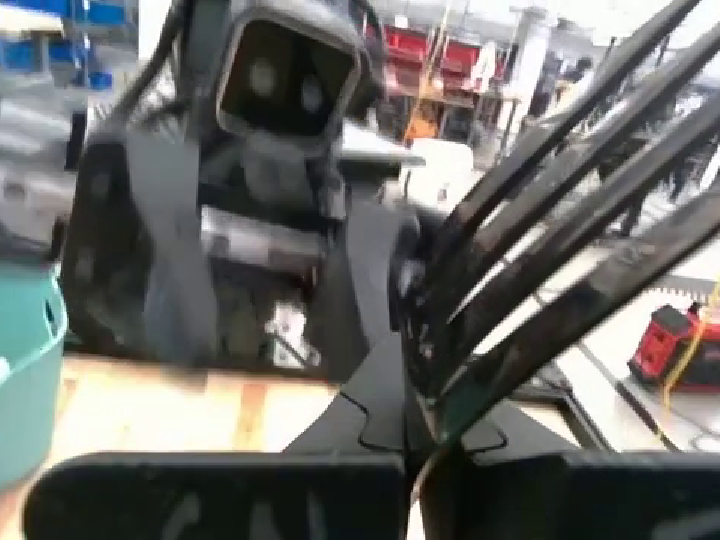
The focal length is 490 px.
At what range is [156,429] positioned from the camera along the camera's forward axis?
41.7cm

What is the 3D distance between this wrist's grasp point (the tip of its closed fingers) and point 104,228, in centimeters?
10.0

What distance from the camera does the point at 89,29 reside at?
4279 millimetres

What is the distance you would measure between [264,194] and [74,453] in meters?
0.325

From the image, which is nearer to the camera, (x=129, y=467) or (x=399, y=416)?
(x=129, y=467)

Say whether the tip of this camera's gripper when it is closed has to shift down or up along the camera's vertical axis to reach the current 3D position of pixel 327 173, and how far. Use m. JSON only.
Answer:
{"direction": "up", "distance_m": 0.057}

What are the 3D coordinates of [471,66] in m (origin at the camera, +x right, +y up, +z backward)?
(1.022, 1.859, -4.447)

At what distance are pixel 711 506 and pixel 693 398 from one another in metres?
2.768

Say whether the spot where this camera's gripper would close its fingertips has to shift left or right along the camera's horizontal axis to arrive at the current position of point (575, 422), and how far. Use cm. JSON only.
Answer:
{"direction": "right", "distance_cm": 22.3}

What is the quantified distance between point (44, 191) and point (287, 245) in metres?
0.080

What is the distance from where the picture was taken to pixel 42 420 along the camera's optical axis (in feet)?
1.127

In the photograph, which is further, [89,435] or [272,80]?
[89,435]

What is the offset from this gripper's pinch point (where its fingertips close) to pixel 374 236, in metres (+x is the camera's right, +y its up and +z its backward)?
(-0.006, 0.030, -0.052)

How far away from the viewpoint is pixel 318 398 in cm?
49.5

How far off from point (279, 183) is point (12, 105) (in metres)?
0.087

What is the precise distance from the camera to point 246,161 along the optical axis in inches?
6.90

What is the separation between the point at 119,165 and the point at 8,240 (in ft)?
0.164

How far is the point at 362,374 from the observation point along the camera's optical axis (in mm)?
83

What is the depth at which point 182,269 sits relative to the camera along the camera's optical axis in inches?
4.56

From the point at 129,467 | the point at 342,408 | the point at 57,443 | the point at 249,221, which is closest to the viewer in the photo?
the point at 129,467

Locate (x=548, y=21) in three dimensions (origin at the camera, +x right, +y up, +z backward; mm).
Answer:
(1692, 2233, -4357)

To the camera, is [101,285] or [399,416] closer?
[399,416]

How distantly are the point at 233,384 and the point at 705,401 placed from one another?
2.543 m

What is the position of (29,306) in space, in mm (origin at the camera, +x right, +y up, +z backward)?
(-287, -32, -417)

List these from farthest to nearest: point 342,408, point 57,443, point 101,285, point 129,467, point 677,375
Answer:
point 677,375 → point 57,443 → point 101,285 → point 342,408 → point 129,467

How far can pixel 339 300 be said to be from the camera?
148mm

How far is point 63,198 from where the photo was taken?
0.506 feet
